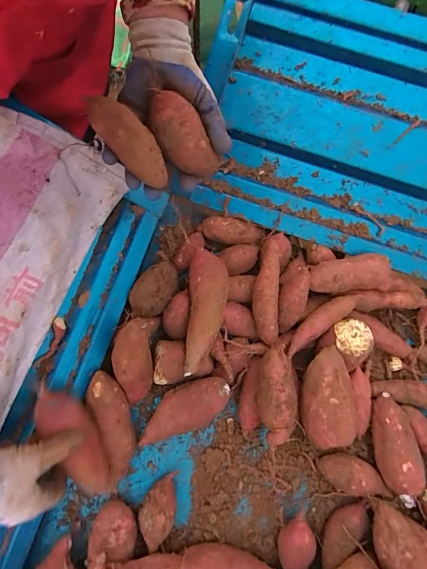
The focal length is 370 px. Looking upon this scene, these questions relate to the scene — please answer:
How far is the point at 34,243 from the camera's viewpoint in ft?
1.44

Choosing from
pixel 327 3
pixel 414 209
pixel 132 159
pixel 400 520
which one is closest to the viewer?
pixel 132 159

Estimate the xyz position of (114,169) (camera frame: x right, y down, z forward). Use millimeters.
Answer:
(-126, -147, 463)

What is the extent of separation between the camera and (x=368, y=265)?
0.51 meters

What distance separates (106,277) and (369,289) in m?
0.36

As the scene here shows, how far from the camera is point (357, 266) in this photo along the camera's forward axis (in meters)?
0.50

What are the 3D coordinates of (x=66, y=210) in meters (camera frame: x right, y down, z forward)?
(-0.188, -0.094, 0.458)

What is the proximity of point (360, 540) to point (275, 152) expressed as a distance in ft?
1.70

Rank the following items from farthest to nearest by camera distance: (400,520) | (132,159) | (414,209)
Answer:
1. (414,209)
2. (400,520)
3. (132,159)

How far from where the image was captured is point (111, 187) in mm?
473

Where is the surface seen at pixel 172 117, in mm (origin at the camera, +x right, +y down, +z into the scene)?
(-42, -169, 371)

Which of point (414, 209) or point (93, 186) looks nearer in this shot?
point (93, 186)

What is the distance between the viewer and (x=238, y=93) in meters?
0.52

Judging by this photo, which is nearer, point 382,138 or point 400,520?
point 400,520

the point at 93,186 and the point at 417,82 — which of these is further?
the point at 417,82

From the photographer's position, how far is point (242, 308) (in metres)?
0.52

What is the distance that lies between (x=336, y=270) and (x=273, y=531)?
13.88 inches

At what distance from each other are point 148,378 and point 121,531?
0.18 metres

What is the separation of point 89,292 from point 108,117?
0.756ft

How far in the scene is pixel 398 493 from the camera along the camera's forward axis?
47.7 cm

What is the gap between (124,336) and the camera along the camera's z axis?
1.432 feet

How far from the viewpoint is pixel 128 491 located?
49.7cm

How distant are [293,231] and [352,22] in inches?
10.83
